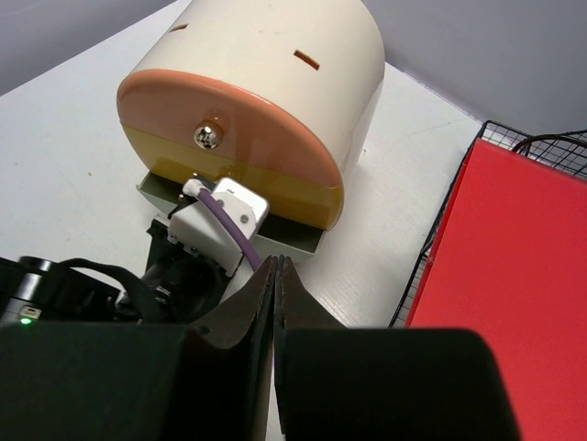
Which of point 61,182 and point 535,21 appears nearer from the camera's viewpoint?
point 535,21

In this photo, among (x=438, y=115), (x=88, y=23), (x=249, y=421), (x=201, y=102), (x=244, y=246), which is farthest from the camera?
(x=88, y=23)

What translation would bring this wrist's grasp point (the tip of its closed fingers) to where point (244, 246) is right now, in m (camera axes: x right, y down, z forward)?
(-0.026, -0.003, 0.083)

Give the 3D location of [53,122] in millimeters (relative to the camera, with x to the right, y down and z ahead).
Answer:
(-391, -168, 578)

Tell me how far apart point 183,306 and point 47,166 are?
42.5cm

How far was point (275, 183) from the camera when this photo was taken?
318mm

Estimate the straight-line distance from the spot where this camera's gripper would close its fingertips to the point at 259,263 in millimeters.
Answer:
85

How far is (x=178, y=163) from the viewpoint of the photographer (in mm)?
355

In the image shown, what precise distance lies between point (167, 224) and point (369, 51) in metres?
0.244

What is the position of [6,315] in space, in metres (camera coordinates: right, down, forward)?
(-0.139, 0.043, 0.172)

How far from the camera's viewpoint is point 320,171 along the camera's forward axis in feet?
0.941

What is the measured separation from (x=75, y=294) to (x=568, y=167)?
23.52 inches

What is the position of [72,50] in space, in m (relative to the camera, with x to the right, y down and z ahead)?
(-0.413, -0.328, 0.664)

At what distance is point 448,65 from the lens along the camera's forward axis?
1.791 feet

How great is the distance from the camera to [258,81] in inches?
10.20

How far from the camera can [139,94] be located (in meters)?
0.286

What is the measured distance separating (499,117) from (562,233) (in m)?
0.391

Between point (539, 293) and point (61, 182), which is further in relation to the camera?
point (61, 182)

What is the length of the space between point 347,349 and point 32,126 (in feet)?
2.338

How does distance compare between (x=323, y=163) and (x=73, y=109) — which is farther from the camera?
(x=73, y=109)

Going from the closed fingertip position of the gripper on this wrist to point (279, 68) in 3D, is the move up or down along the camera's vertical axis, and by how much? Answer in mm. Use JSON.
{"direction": "up", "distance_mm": 135}

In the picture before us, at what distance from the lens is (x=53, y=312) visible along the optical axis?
7.33 inches

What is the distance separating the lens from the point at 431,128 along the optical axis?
55.2 cm

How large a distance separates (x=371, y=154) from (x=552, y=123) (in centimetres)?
24.5

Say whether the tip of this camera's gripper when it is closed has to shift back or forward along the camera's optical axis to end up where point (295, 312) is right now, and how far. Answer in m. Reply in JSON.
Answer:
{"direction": "back", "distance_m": 0.061}

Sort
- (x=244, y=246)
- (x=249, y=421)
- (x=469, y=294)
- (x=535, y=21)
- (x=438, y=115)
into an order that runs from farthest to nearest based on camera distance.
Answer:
(x=438, y=115)
(x=535, y=21)
(x=244, y=246)
(x=469, y=294)
(x=249, y=421)

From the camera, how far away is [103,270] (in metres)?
0.225
